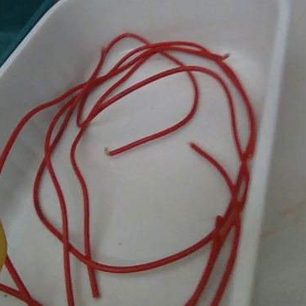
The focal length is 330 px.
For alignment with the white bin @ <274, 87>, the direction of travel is right.
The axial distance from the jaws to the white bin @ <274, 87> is 67 millimetres.
